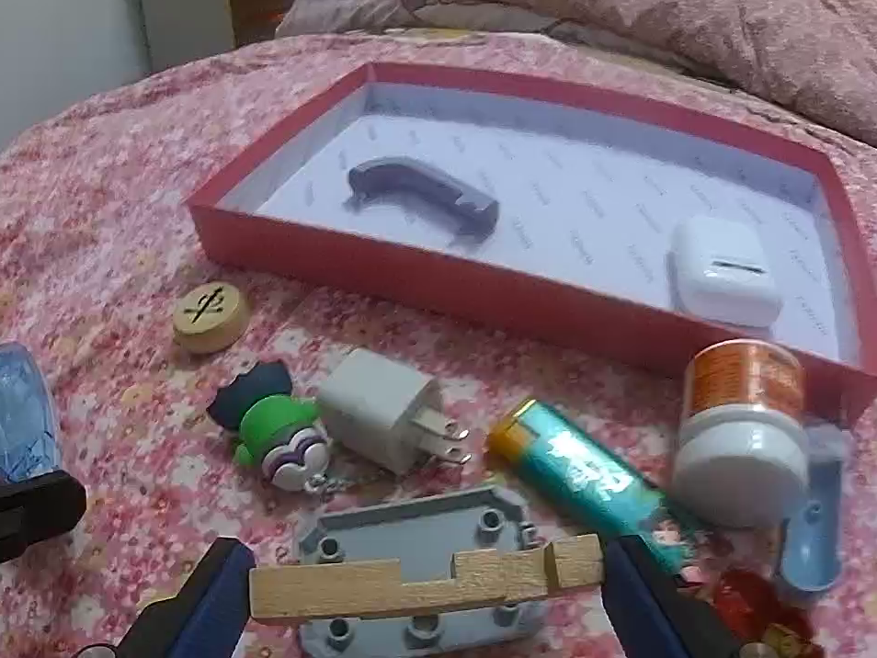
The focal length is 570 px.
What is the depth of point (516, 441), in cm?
16.5
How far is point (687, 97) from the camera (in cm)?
42.2
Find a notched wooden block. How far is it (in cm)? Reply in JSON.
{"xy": [420, 594], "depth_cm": 11.1}
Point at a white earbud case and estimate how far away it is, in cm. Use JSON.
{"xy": [721, 268], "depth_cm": 18.9}
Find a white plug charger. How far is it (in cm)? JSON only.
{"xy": [385, 411], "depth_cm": 15.6}
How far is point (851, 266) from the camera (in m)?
0.19
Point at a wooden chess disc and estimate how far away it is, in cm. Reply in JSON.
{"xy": [210, 316], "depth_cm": 20.4}
